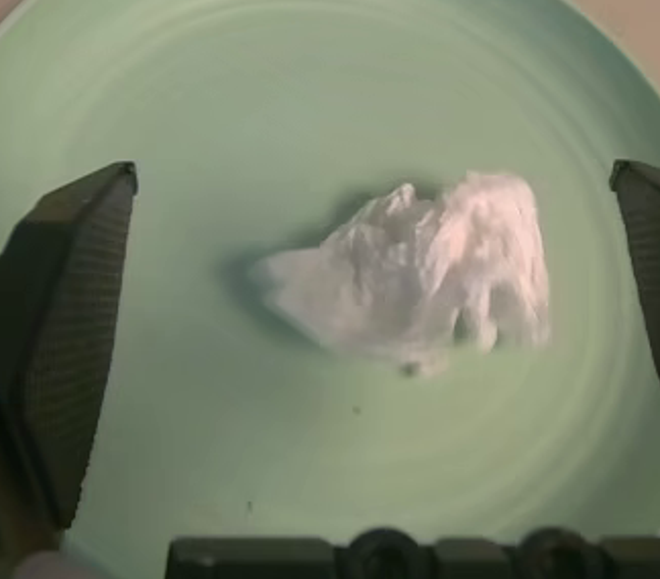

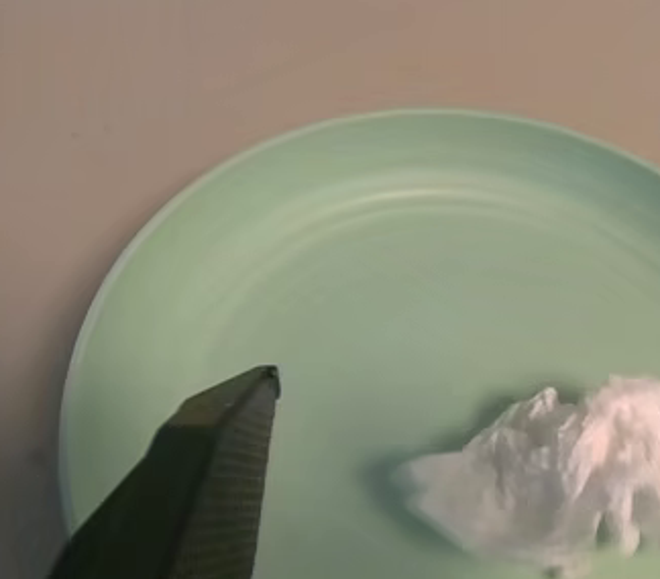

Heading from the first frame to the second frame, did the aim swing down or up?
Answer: Up.
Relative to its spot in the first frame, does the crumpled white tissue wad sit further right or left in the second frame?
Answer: Right.
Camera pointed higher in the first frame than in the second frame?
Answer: No.
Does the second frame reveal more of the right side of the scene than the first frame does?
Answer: No.
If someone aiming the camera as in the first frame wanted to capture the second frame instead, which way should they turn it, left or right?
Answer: Left.
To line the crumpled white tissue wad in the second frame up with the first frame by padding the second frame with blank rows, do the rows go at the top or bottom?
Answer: Bottom.
